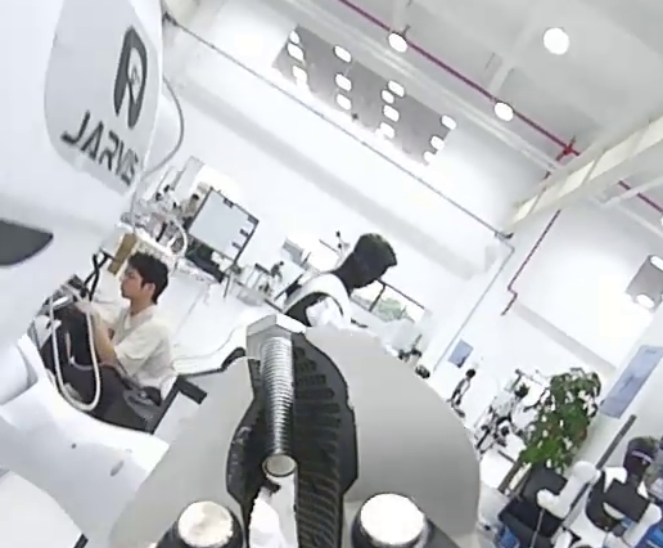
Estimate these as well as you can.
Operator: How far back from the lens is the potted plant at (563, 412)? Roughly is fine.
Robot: 512 centimetres
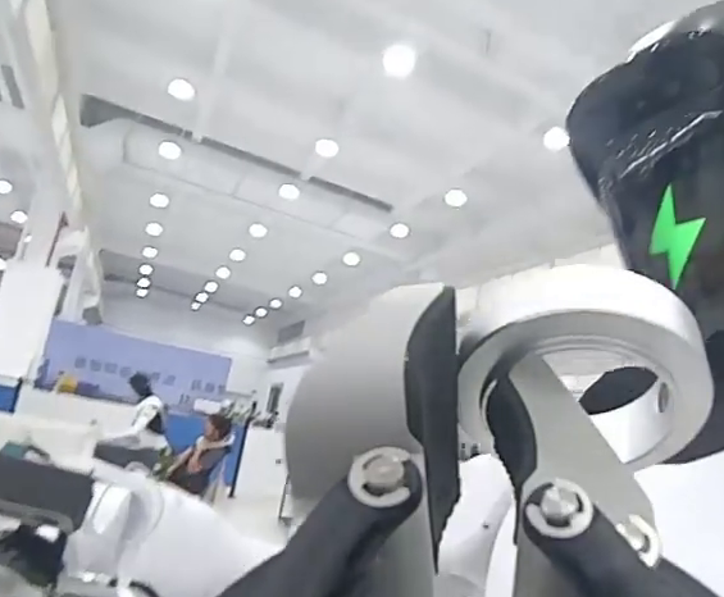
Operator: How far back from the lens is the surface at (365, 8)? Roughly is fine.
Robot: 569 centimetres
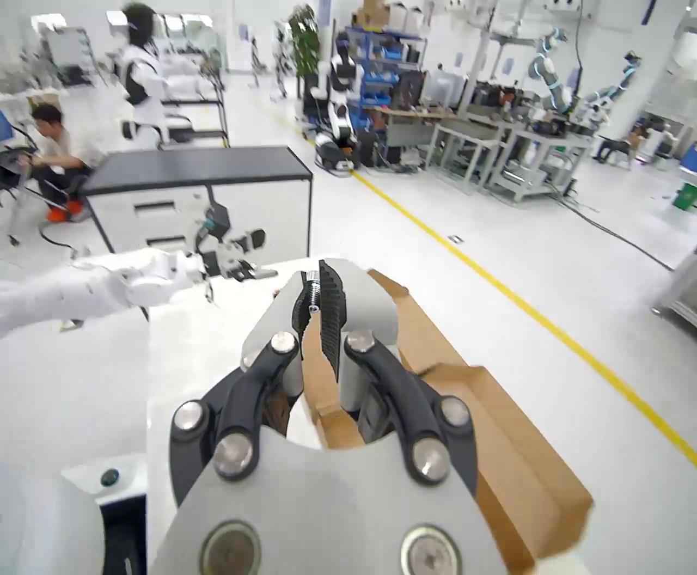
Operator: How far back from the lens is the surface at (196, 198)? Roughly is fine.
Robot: 90 centimetres
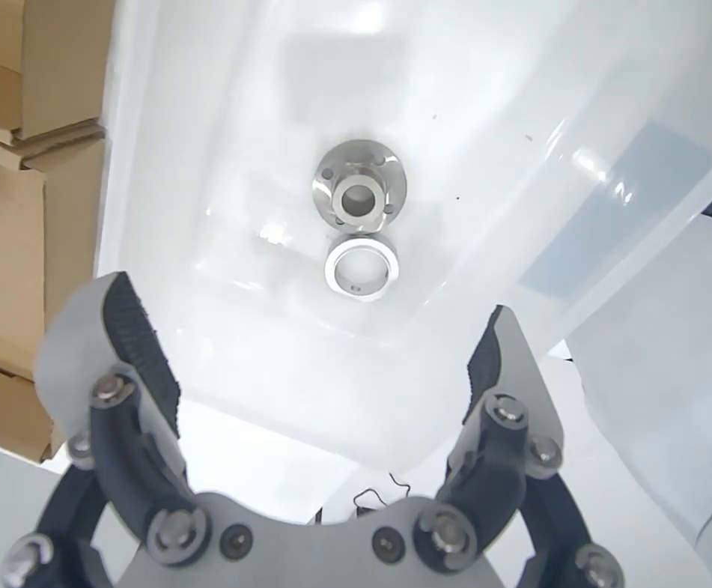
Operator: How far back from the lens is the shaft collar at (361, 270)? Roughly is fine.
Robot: 25 centimetres
